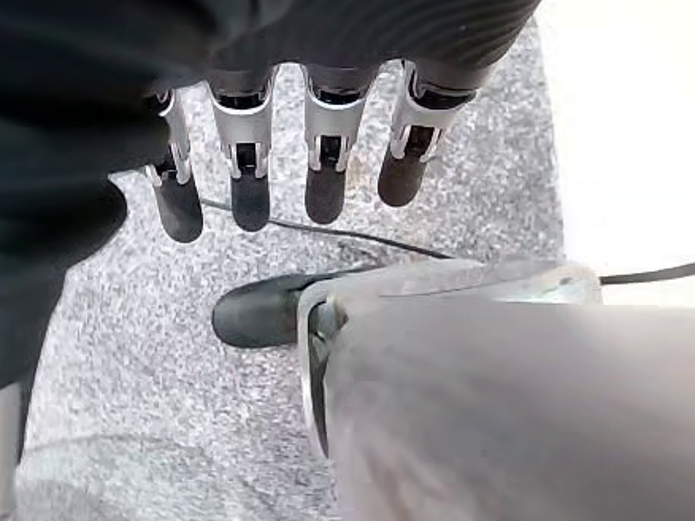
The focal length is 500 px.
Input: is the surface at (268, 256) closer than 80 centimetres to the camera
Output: Yes
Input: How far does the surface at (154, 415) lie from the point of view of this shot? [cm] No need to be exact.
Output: 51
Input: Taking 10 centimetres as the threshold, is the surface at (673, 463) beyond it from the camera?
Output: No
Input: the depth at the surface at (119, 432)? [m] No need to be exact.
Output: 0.50
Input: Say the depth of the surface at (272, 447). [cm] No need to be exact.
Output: 53
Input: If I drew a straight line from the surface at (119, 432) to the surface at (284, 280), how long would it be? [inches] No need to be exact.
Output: 10
